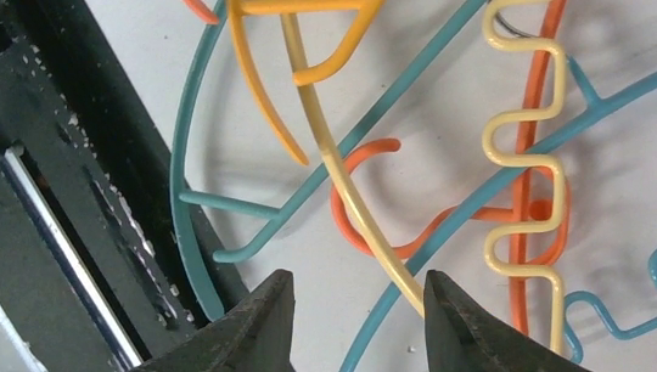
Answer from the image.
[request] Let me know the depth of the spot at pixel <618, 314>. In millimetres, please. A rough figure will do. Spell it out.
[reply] Two hundred fifty-four millimetres
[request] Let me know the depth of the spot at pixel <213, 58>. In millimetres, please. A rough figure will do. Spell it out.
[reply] Two hundred eighty-three millimetres
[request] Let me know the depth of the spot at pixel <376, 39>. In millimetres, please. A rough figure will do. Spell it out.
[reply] Two hundred sixty millimetres
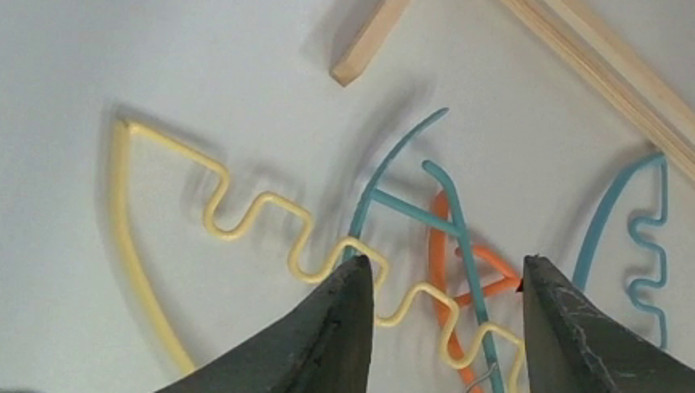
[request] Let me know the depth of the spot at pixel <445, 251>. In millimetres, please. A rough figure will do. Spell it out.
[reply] Four hundred fifteen millimetres
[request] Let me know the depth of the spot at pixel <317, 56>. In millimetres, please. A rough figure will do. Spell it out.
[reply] Four hundred seven millimetres
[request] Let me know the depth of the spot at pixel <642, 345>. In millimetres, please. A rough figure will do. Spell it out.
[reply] Eighty-nine millimetres
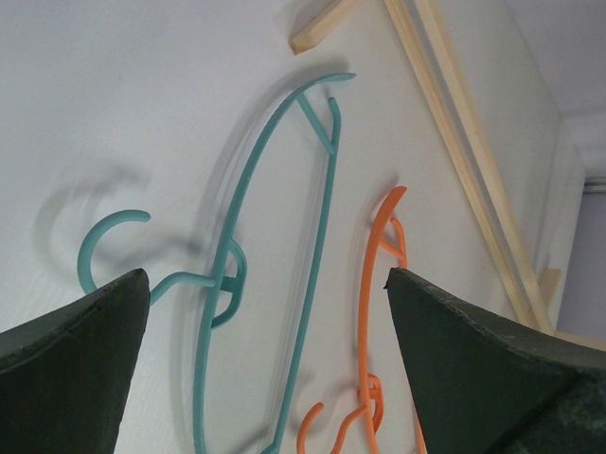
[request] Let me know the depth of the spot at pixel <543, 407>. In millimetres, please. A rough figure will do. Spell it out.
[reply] Sixty-eight millimetres
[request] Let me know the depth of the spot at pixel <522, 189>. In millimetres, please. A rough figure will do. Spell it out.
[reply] Six hundred fifty-nine millimetres
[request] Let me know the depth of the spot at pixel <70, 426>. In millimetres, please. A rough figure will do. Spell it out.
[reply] Eighty-seven millimetres
